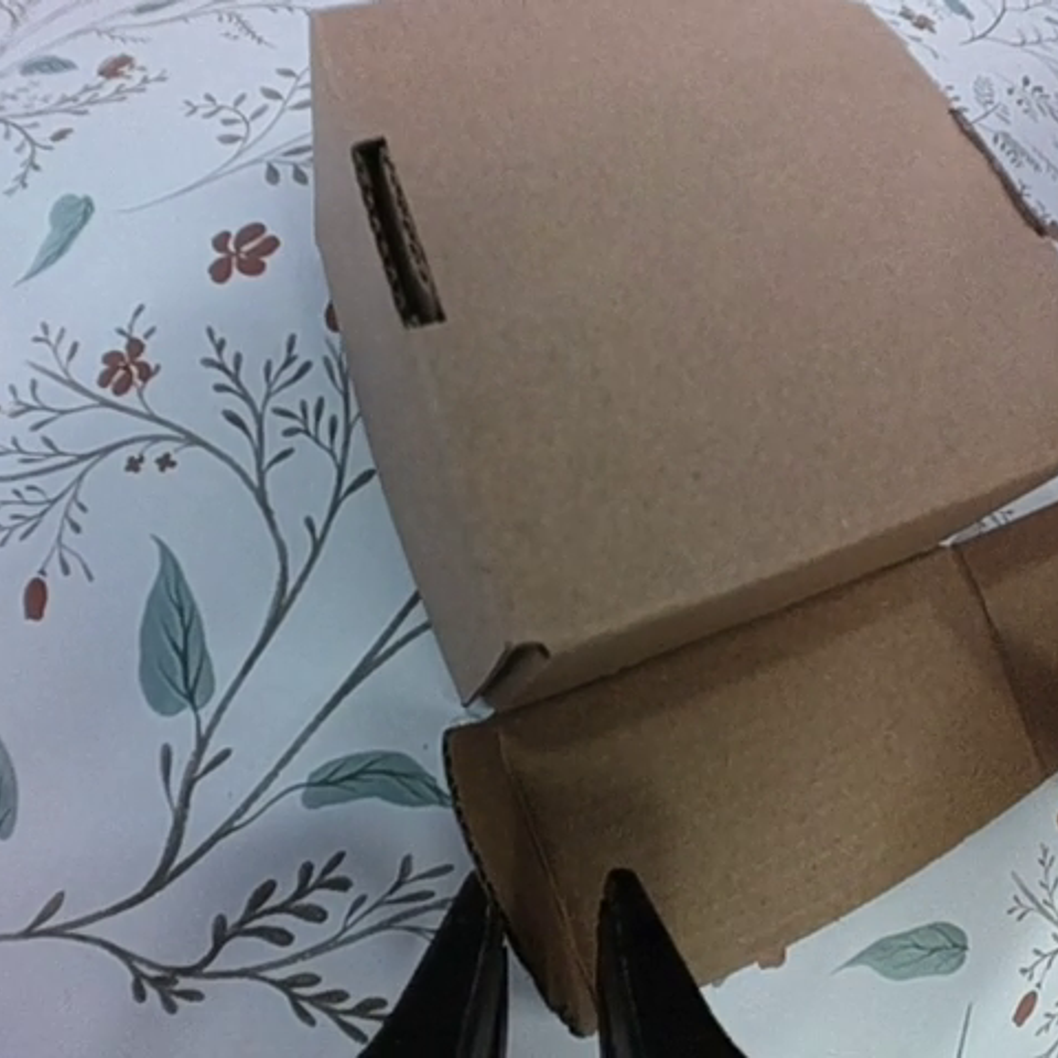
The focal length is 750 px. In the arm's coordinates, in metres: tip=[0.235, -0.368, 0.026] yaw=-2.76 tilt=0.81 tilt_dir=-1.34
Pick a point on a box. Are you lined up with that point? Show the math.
Box: at (713, 329)
Where the gripper would land, going straight down: (532, 886)
Error right in the image: about 0.011 m
Error up in the image: about 0.066 m
Image right, in the arm's axes = (cos(yaw), sin(yaw)) = (cos(-2.76), sin(-2.76)) = (-0.928, -0.372)
Image up, in the arm's axes = (-sin(yaw), cos(yaw)) = (0.372, -0.928)
Move = error right * image right + error up * image up = 0.011 * (-0.928, -0.372) + 0.066 * (0.372, -0.928) = (0.014, -0.065) m
Goal = tip + move = (0.235, -0.368) + (0.014, -0.065) = (0.249, -0.433) m
Distance to move = sqrt(0.014^2 + (-0.065)^2) = 0.066 m
Lined up (within 0.02 m)? 0.066 >= 0.02, so no
